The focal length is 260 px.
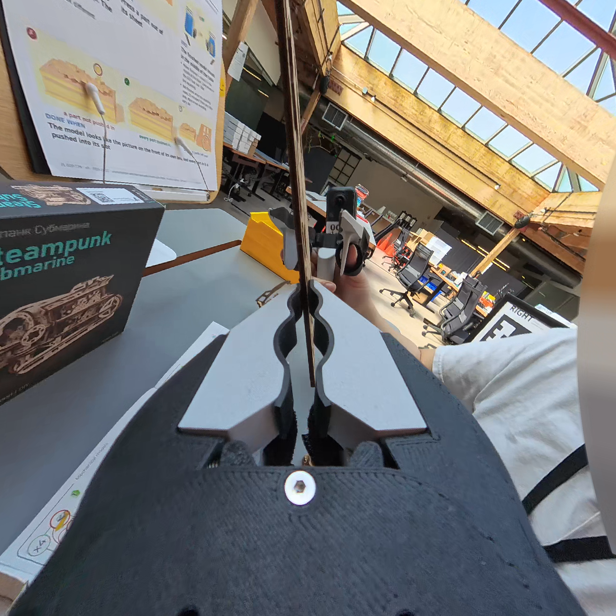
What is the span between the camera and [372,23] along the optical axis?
11.319 feet

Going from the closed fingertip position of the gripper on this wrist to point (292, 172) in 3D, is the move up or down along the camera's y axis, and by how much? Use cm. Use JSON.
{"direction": "up", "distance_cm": 3.9}

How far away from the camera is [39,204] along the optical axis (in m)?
0.153

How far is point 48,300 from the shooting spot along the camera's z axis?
0.185 metres

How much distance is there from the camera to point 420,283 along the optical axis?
13.612 feet

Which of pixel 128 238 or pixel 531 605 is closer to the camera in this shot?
pixel 531 605

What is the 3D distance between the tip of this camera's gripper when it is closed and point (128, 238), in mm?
175

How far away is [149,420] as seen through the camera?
67 millimetres

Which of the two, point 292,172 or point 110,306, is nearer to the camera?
point 292,172

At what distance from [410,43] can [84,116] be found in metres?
4.763

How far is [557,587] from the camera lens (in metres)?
0.042

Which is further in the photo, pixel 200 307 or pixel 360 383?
pixel 200 307

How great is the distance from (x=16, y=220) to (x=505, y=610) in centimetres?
22.8

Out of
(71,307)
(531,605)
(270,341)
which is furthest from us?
(71,307)

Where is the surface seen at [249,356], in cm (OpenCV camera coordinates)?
(-2.0, 1.6, 8.6)

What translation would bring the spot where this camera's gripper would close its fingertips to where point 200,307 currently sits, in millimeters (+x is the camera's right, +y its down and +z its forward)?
(-179, 14, 279)

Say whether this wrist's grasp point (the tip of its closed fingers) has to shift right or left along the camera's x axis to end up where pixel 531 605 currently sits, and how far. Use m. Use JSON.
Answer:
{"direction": "right", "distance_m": 0.033}

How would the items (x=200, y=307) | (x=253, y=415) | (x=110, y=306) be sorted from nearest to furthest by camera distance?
(x=253, y=415) → (x=110, y=306) → (x=200, y=307)

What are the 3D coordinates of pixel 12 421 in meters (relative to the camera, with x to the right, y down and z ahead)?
(-0.232, 0.089, 0.202)

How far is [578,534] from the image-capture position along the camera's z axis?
10.01 inches

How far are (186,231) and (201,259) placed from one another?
11.9cm

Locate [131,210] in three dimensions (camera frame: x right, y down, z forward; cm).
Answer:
(-14.2, -7.8, 20.8)

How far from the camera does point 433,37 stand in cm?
329.8

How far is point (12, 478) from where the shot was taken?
18.0 cm

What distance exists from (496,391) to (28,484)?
527mm

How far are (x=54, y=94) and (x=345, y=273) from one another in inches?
12.63

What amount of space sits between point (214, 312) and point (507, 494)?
43.6 centimetres
